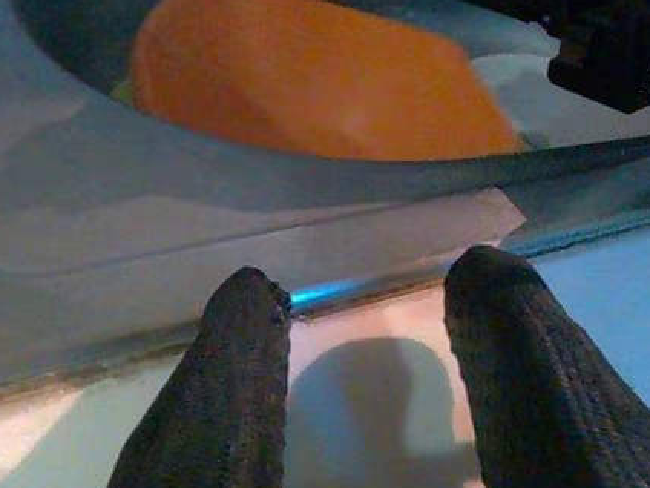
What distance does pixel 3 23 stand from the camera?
17.1 centimetres

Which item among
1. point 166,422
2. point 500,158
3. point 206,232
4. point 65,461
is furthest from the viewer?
point 500,158

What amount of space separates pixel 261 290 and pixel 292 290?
29 millimetres

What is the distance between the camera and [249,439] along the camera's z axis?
65 millimetres

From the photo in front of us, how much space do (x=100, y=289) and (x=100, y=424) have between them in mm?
25

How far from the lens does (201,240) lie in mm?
126

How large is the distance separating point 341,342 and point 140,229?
46 mm

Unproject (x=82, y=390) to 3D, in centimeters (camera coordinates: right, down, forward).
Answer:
(-4.1, 2.5, 10.3)

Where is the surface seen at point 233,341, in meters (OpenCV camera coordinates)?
(-0.012, 0.012, 0.079)

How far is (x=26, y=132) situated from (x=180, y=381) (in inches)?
3.72

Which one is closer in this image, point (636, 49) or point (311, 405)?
point (311, 405)

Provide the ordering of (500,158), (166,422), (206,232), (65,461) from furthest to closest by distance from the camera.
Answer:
(500,158) > (206,232) > (65,461) > (166,422)

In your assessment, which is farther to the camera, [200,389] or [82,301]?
[82,301]

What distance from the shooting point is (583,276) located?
137mm

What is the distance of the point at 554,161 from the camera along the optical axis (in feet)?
0.522

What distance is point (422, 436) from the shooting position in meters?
0.109

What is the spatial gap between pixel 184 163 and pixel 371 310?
0.055m

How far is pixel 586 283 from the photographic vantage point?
0.448 ft

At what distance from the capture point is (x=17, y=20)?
0.572ft

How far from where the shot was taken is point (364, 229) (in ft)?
0.442

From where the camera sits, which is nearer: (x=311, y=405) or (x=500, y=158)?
(x=311, y=405)

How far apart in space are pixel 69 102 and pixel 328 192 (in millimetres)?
67

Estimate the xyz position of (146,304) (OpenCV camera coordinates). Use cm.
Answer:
(-3.3, 1.1, 11.3)
